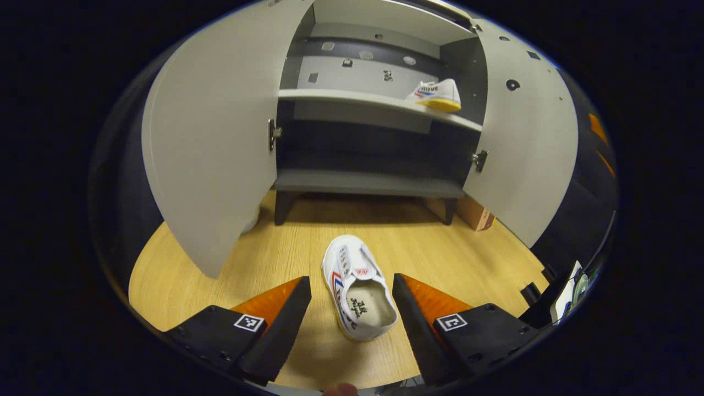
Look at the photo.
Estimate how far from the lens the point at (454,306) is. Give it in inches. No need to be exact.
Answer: 3
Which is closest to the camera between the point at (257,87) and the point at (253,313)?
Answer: point at (253,313)
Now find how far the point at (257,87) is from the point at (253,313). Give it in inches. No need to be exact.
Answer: 10
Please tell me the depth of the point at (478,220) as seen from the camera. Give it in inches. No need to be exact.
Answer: 17
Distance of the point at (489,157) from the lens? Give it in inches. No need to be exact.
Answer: 12
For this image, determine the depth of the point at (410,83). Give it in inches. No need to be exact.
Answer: 18
